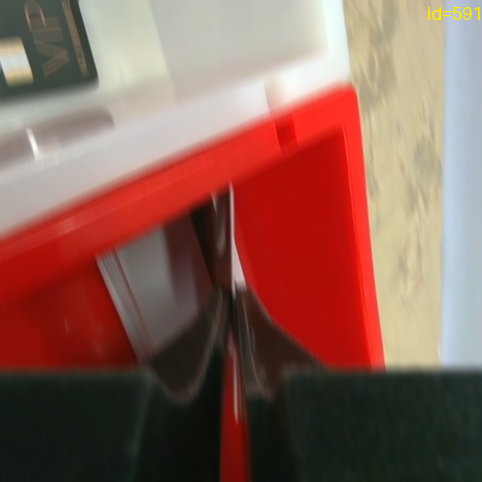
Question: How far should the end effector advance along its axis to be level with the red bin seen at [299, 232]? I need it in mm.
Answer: 25 millimeters

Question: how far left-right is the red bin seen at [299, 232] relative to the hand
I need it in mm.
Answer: 25 millimeters right

